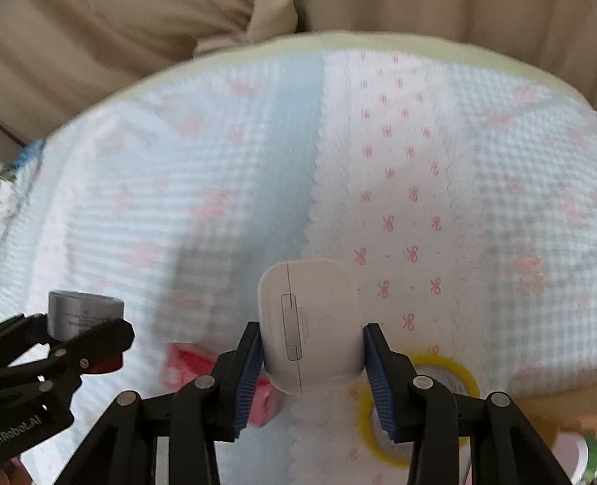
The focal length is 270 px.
- Who is nearer to the camera, the tape at x=457, y=369 or the white case at x=311, y=318? Tell me briefly.
- Looks like the white case.
- Tell me the distance from the viewpoint to the surface at x=107, y=201. Tell me briefly.
- The depth is 0.346 meters.
- Distance from camera to the surface at x=371, y=86: does it exceed 0.14 meters? (yes/no)
- Yes
- Any idea how far the white case at x=311, y=318 is from the surface at x=371, y=86? Tell me briefly.
- 0.337 meters or so.
- Compare the depth of the surface at x=148, y=266 and the surface at x=518, y=348. Which is farther? Tell me briefly.
- The surface at x=148, y=266, it's more distant.
- What's the as-the-crow-flies distance from the tape at x=457, y=369 to the surface at x=518, y=348? Tell me briefly.
- Around 0.079 meters.
